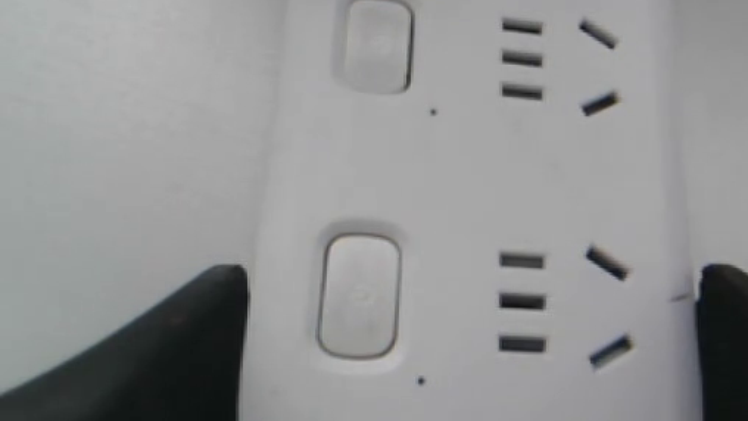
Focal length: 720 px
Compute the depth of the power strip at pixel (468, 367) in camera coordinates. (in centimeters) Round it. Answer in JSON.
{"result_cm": 11}
